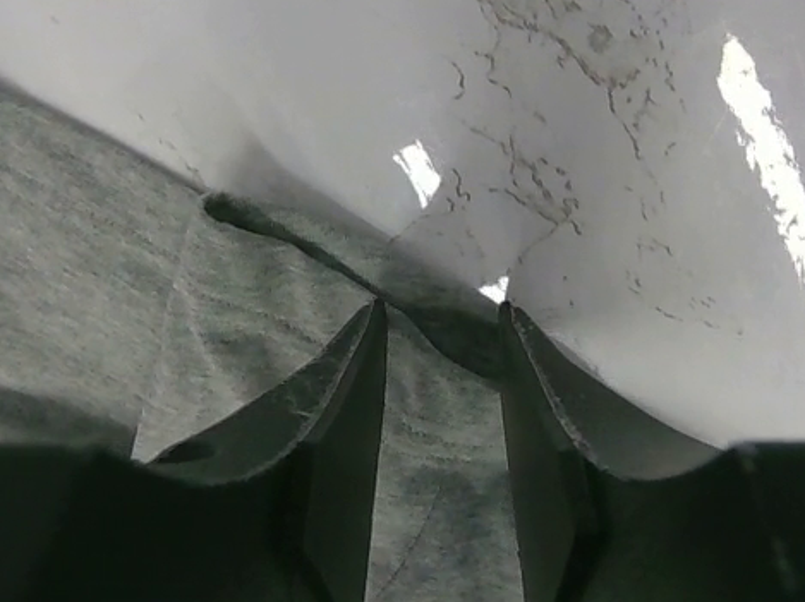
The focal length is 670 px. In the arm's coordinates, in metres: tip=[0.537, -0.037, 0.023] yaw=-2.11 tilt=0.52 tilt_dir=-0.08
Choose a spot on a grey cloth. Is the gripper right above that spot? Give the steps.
Grey cloth: pixel (96, 301)
Spot straight below the gripper: (445, 313)
Error right in the picture ~ -0.097 m
Error up in the picture ~ -0.009 m
Picture right, in the arm's axes = (cos(yaw), sin(yaw)) = (cos(-2.11), sin(-2.11)) = (-0.513, -0.858)
Picture up, in the arm's axes = (-sin(yaw), cos(yaw)) = (0.858, -0.513)
Move = error right * picture right + error up * picture up = -0.097 * (-0.513, -0.858) + (-0.009) * (0.858, -0.513) = (0.042, 0.088) m
New position = tip + move = (0.537, -0.037) + (0.042, 0.088) = (0.579, 0.051) m
Length of the move = sqrt(0.042**2 + 0.088**2) = 0.098 m
Lined up (within 0.02 m)? 0.098 >= 0.02, so no
